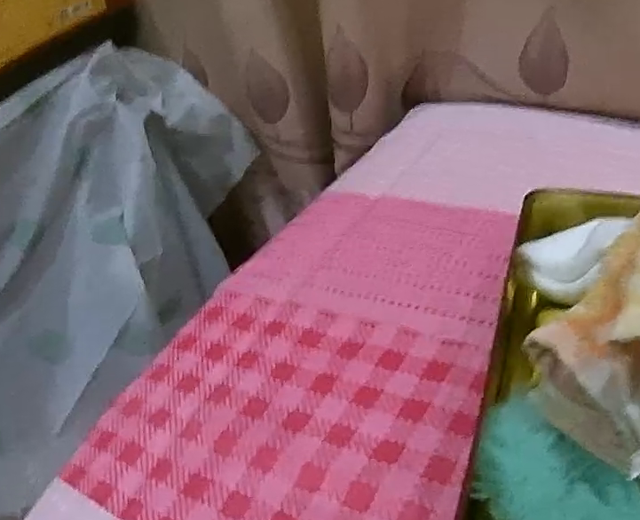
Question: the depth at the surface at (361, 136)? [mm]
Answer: 561

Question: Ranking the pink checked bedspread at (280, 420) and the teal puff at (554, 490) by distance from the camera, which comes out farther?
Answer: pink checked bedspread

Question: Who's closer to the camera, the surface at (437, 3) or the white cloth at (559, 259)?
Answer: white cloth at (559, 259)

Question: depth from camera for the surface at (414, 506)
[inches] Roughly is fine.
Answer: 8

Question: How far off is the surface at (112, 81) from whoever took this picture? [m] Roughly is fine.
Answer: 0.70

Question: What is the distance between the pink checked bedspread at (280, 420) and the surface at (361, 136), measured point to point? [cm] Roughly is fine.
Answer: 37

